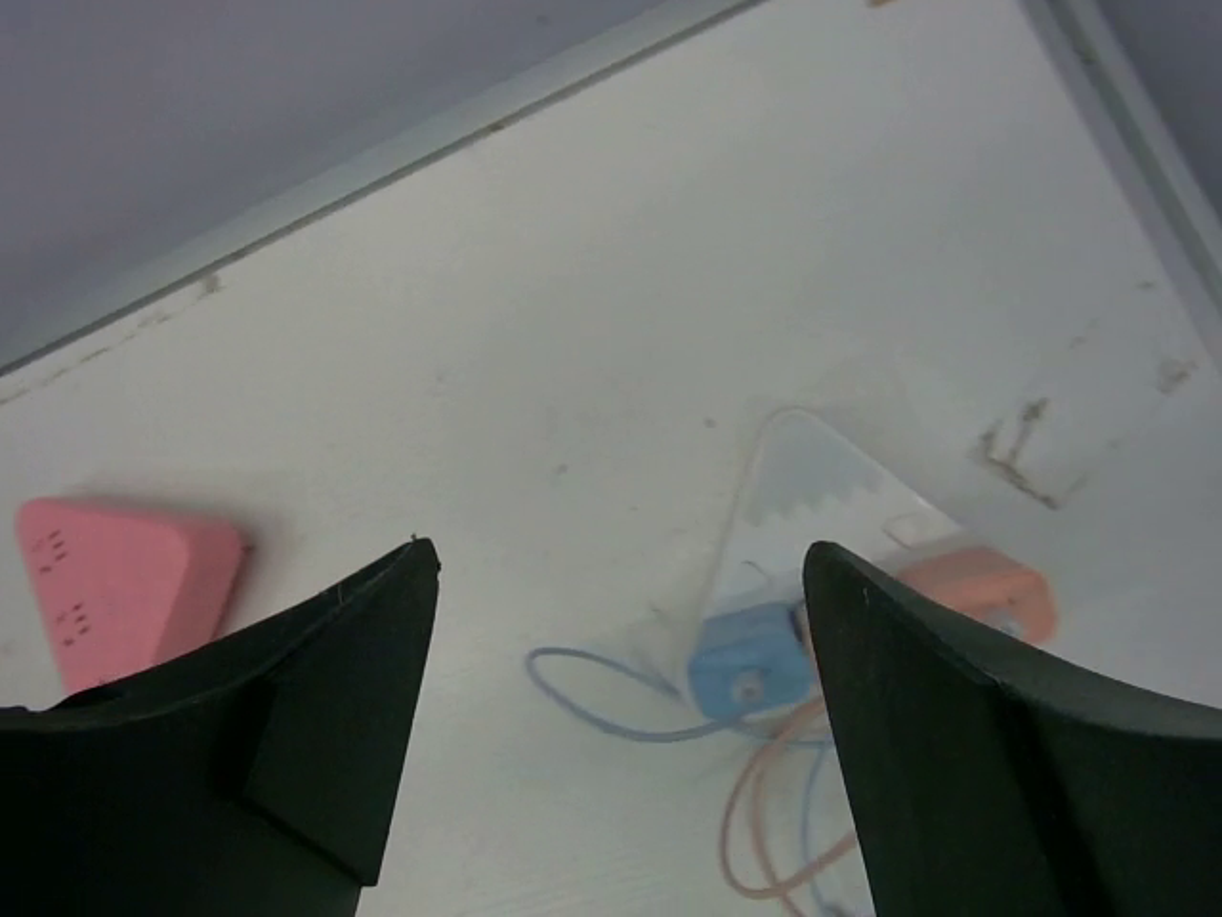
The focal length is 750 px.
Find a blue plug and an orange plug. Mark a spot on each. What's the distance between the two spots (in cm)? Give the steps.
Blue plug: at (749, 661), depth ≈ 26.6 cm
Orange plug: at (974, 585), depth ≈ 25.6 cm
Offset across the image ≈ 8.1 cm
Depth offset = 26.6 − 25.6 = 1.0 cm
Distance = √(offset across the image² + depth offset²) = √(8.1² + 1.0²) = 8.2 cm
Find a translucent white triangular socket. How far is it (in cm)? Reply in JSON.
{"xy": [821, 478], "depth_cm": 30.2}
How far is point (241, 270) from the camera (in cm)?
42.4
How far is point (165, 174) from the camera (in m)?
0.388
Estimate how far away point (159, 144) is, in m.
0.370
